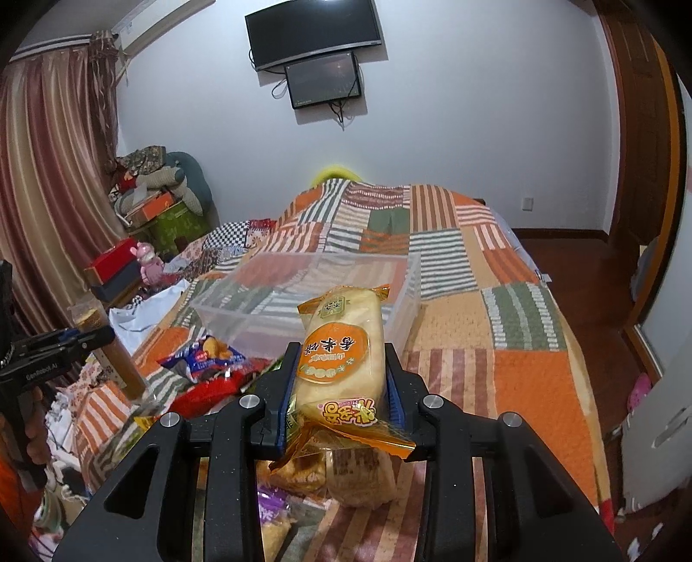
Prompt: The orange-and-yellow rice cracker packet closer than 5 centimeters to the lens? Reply YES or NO.
Response: NO

Prompt: Can the camera see the pink toy right now? Reply YES or NO.
Response: YES

Prompt: nearer the camera? the spot at pixel (467, 489) or the spot at pixel (338, 176)
Response: spot at pixel (467, 489)

Prompt: Check whether the camera can see a blue bag. Reply YES or NO.
Response: YES

